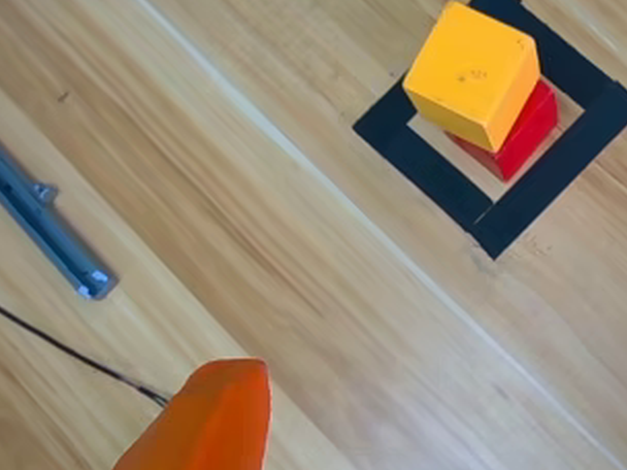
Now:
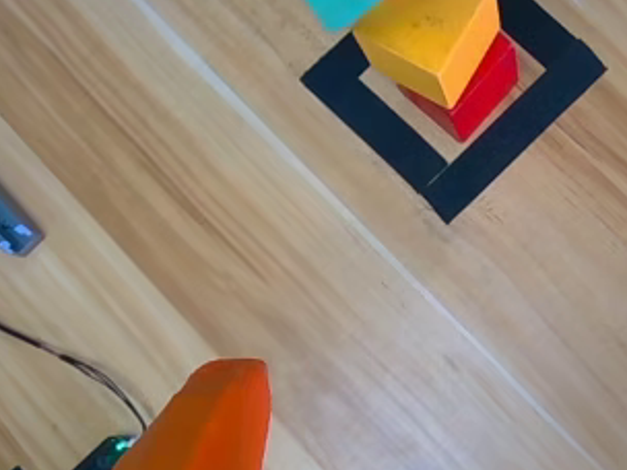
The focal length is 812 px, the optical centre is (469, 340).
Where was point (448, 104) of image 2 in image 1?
[493, 148]
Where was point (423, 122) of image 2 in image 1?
[470, 165]
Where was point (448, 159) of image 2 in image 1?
[494, 198]
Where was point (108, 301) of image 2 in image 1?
[177, 340]
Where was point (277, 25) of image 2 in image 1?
[330, 78]
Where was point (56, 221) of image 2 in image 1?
[130, 267]
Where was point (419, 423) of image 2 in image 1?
[472, 450]
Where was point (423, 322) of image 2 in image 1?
[474, 354]
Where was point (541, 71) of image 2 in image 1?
[580, 112]
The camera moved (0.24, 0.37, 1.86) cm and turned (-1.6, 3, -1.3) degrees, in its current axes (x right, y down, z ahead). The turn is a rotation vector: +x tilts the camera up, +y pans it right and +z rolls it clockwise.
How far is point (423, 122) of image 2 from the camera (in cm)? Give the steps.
Match in image 1: (470, 165)
Lens distortion: small
Without the rotation = (470, 165) rotated by (1.6, -3, 1.3) degrees = (432, 140)
Shift in y = 140 - 122 = 18 px
Pixels from centre = 140 - 340 = -200 px
Depth = (focal length * move down - pixels from centre * move ahead) / shift = (812 * 0.37 - (-200) * 1.86) / 18 = (300.44 - (-372)) / 18 = 672.44 / 18 = 37.4 cm
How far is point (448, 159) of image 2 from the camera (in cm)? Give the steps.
Match in image 1: (494, 198)
Lens distortion: small
Without the rotation = (494, 198) rotated by (1.6, -3, 1.3) degrees = (455, 175)
Shift in y = 175 - 159 = 16 px
Pixels from centre = 175 - 340 = -165 px
Depth = (focal length * move down - pixels from centre * move ahead) / shift = (812 * 0.37 - (-165) * 1.86) / 16 = (300.44 - (-306.9)) / 16 = 607.34 / 16 = 38.0 cm
